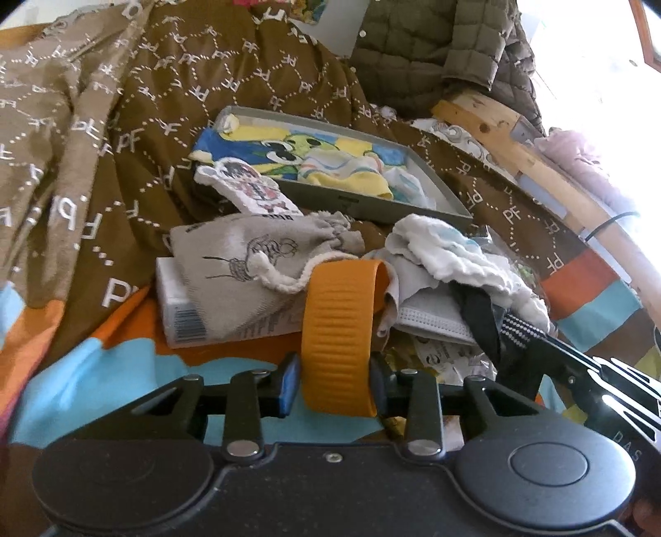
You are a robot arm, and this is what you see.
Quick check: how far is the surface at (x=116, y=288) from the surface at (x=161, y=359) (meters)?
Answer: roughly 0.054 meters
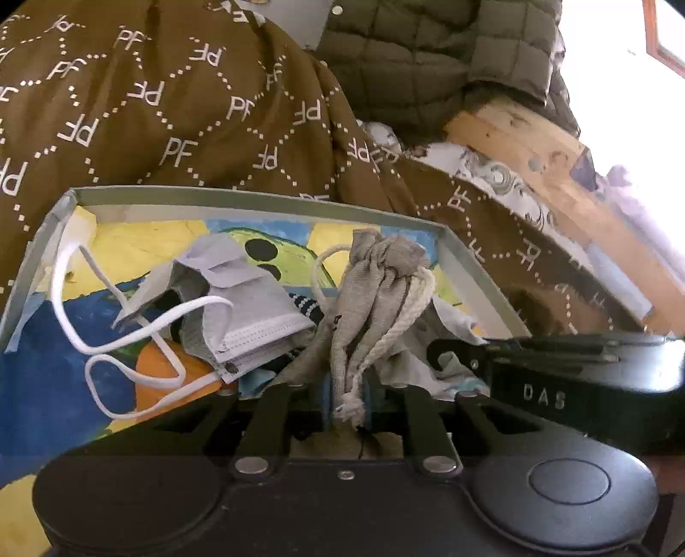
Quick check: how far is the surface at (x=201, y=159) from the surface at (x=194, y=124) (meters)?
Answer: roughly 0.034 meters
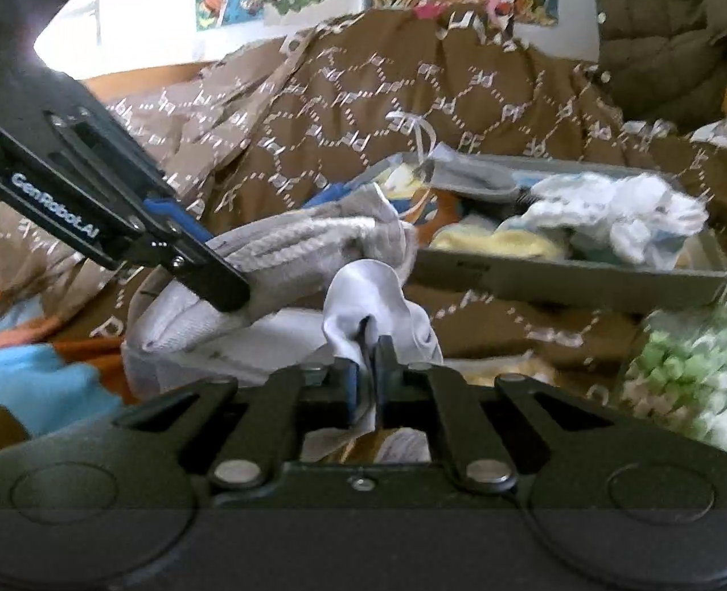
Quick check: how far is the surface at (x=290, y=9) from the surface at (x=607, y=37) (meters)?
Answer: roughly 0.878 meters
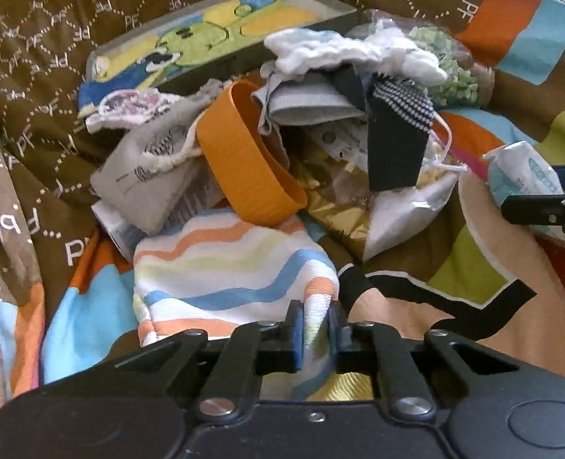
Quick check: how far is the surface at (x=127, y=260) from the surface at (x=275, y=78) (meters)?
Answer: roughly 0.166 meters
